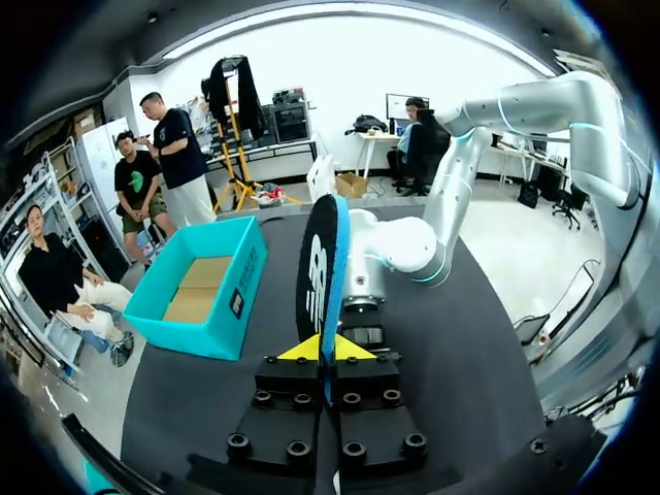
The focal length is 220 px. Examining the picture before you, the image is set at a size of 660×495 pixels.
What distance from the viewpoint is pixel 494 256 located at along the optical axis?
64.57 inches

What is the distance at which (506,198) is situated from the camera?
96.57 inches

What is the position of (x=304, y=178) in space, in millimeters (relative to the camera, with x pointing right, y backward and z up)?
(-342, -3034, 1075)

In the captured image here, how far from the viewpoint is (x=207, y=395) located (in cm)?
33.4

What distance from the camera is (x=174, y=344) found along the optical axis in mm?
384

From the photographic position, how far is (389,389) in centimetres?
7.1

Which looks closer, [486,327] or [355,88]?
[486,327]

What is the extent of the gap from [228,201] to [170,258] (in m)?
2.387

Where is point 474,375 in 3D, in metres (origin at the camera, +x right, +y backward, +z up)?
(0.299, -0.316, -0.251)

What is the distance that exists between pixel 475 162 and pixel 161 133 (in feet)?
6.267

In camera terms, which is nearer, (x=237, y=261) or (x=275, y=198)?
(x=237, y=261)

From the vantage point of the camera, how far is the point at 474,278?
0.512m

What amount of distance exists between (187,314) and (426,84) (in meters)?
3.337

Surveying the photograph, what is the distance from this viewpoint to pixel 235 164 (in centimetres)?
272.3

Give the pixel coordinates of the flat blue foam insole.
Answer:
(322, 263)

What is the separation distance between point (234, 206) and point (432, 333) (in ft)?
9.335

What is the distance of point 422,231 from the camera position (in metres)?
0.356

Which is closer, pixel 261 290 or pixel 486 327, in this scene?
pixel 486 327
